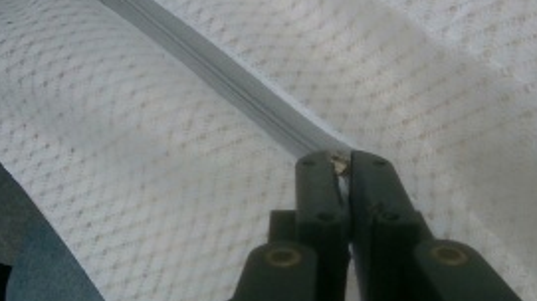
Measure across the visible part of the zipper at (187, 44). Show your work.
Physical size ~ 1.4 cm
Opposite edges: (177, 59), (197, 32)
Size in the image = sqrt((197 - 177)**2 + (59 - 32)**2) = 34 px
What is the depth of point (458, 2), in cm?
14.1
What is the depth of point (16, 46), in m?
0.182
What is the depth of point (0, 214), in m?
1.077
